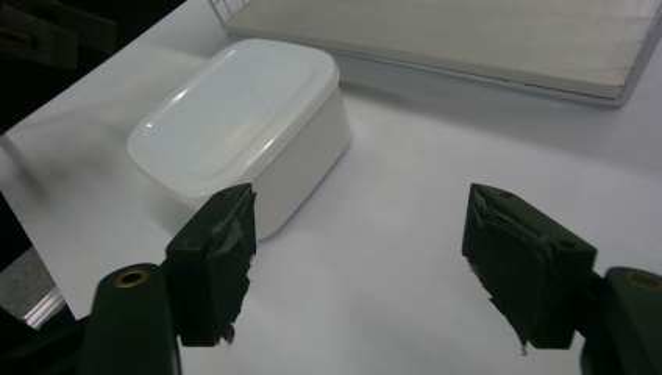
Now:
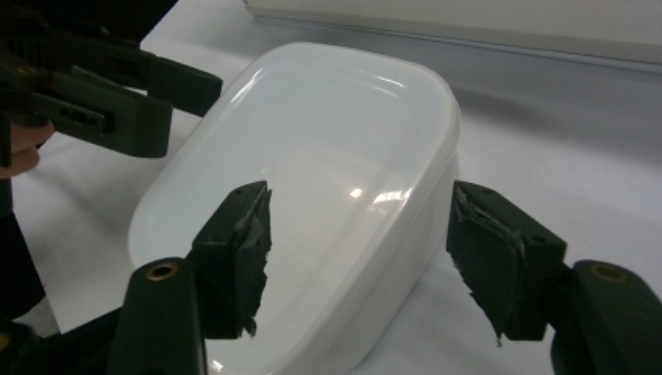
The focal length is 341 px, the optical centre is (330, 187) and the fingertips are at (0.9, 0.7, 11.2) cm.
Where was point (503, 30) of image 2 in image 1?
[378, 47]
